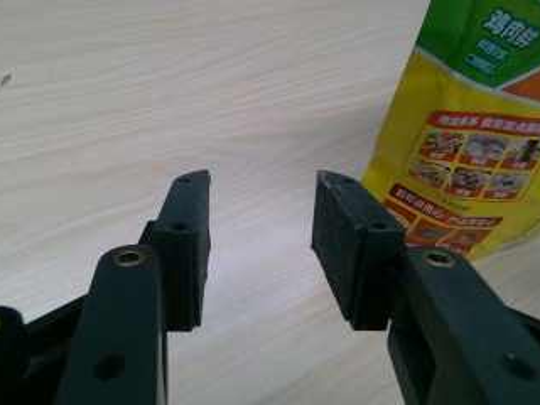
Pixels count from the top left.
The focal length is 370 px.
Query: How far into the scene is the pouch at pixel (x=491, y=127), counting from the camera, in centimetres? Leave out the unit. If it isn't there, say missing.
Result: 15.3
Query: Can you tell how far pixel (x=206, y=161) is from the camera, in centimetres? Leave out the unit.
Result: 23.7
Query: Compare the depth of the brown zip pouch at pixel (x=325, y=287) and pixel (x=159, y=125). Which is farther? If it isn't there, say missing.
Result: missing
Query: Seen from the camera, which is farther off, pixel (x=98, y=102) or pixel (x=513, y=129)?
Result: pixel (x=98, y=102)
